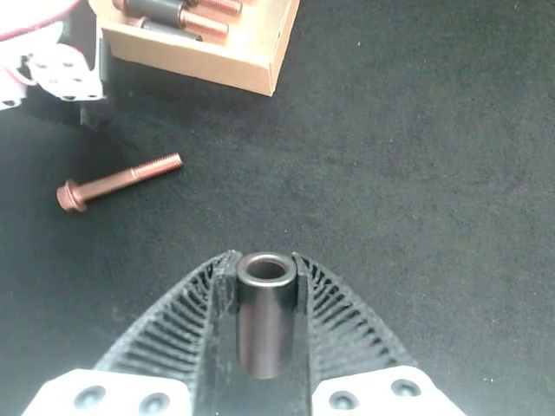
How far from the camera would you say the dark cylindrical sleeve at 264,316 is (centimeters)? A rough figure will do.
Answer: 12 centimetres
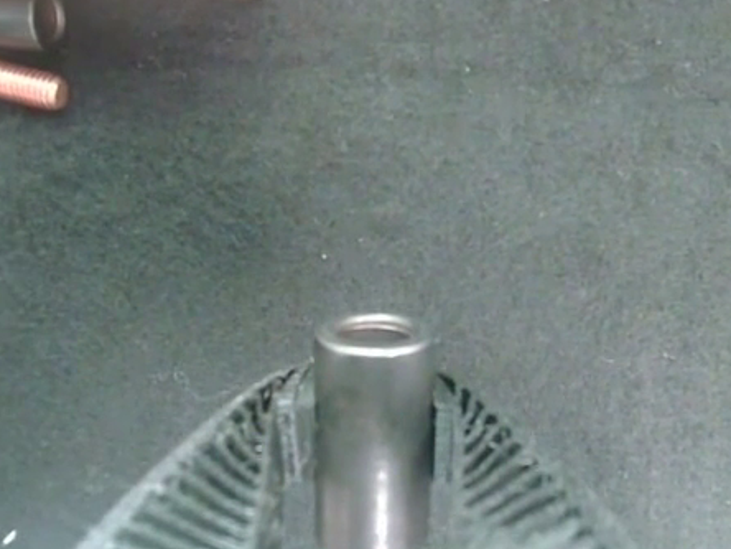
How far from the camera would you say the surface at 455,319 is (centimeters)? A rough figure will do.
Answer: 20 centimetres
